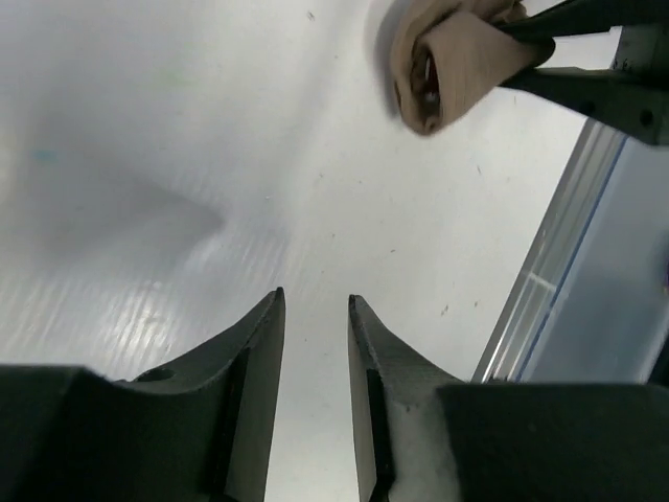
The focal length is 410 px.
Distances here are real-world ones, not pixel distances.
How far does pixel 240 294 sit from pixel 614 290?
1.656 feet

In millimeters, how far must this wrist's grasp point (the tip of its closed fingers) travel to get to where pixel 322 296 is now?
94

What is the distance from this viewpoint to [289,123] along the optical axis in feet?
0.659

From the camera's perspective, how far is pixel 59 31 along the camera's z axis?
5.56 inches

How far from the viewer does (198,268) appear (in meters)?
0.194

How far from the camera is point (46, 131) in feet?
0.480

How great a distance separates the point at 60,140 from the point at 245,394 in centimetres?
12.9

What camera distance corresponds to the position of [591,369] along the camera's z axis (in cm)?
54.5

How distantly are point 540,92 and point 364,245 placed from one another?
0.125m

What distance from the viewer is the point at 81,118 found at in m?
0.151

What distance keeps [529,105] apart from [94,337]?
0.325 m

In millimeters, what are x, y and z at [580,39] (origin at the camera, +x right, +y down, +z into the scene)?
(200, -173, 326)

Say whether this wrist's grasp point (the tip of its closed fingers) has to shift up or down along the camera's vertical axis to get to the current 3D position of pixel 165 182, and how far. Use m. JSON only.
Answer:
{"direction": "up", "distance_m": 0.048}

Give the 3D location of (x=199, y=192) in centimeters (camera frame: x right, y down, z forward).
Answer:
(-6.0, -2.7, 18.4)

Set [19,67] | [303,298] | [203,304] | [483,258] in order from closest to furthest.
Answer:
[19,67], [203,304], [303,298], [483,258]

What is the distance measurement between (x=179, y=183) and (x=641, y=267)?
2.015ft

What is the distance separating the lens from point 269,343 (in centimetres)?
10.8

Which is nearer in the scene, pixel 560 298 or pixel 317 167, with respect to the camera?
pixel 317 167

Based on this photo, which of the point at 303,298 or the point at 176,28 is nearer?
the point at 176,28

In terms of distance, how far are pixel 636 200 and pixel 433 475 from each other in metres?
0.565

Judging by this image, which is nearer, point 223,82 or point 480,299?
point 223,82

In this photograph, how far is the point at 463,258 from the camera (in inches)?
12.40

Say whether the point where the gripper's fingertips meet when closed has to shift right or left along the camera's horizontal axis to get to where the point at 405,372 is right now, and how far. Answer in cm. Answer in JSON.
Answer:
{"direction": "right", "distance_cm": 2.0}

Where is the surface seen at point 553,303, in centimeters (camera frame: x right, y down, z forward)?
(23.0, 5.2, 42.3)

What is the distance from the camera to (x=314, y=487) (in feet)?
0.937

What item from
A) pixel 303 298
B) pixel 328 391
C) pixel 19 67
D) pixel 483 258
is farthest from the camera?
pixel 483 258

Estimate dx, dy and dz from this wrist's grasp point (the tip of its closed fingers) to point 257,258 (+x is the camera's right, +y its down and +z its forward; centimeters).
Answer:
(-3.3, -1.5, 6.2)
